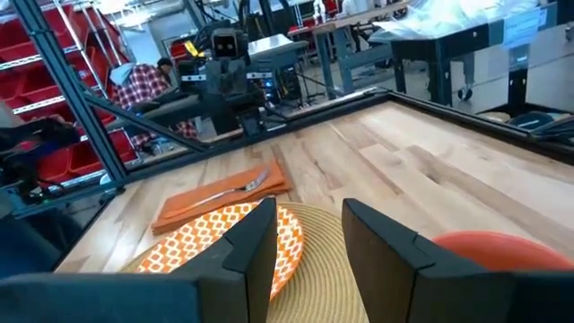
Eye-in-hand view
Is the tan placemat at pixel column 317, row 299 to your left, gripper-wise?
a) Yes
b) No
b
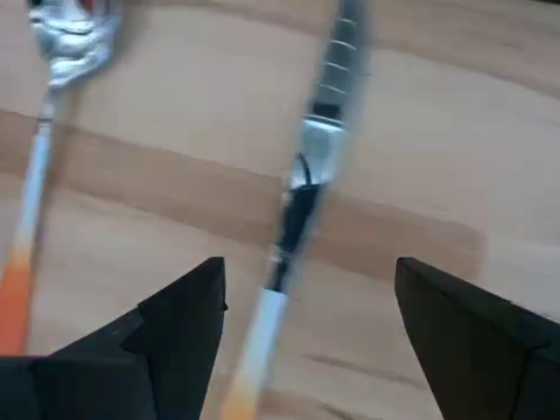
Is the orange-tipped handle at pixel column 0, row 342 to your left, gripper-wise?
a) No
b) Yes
b
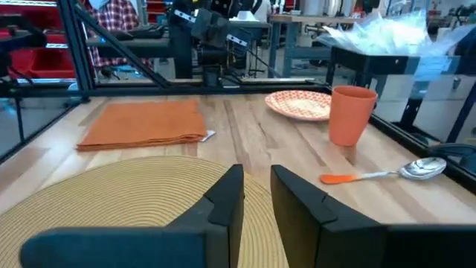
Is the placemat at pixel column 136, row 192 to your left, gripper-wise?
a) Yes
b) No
a
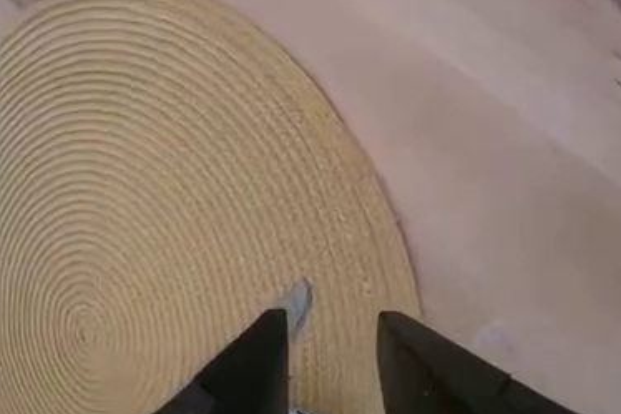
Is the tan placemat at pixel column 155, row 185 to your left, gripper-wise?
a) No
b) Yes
b
